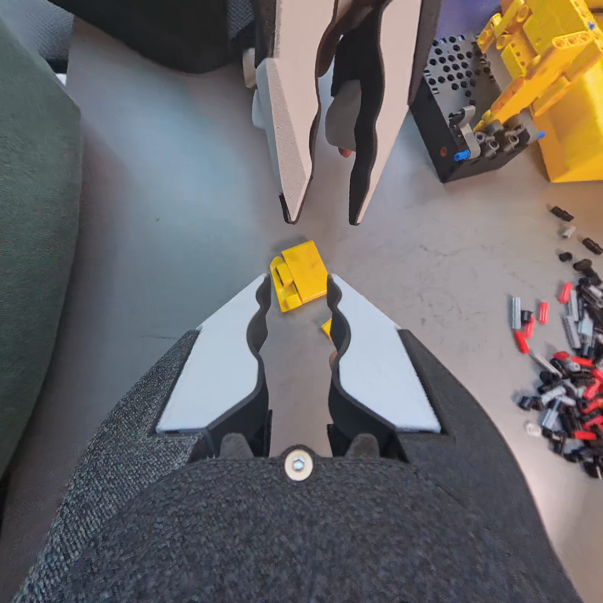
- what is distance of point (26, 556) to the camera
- 14.0cm
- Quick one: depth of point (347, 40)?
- 13.4cm
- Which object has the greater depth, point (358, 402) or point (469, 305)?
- point (469, 305)
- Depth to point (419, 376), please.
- 7.6cm
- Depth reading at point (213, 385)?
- 7.2cm
